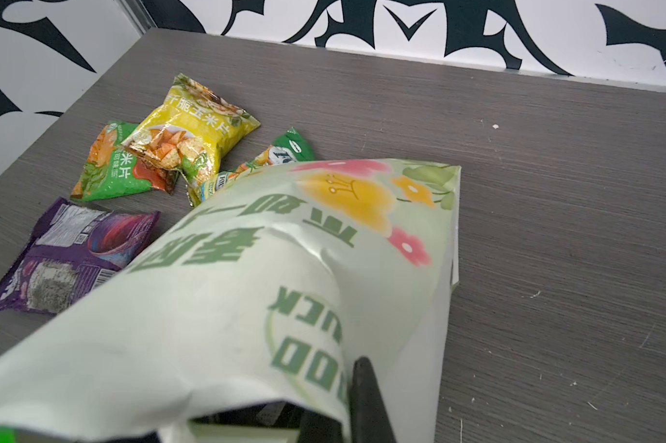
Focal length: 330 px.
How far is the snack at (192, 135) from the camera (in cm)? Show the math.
Actual size: about 10.0 cm
Endpoints: (158, 107), (221, 158)
Size in pixels = sqrt((221 - 158)^2 + (158 - 107)^2) = 81 px
Depth = focal length * actual size / size in pixels = 330 * 10.0 / 81 = 40.7 cm
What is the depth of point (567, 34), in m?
0.459
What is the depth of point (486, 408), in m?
0.277
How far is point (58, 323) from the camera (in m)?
0.081
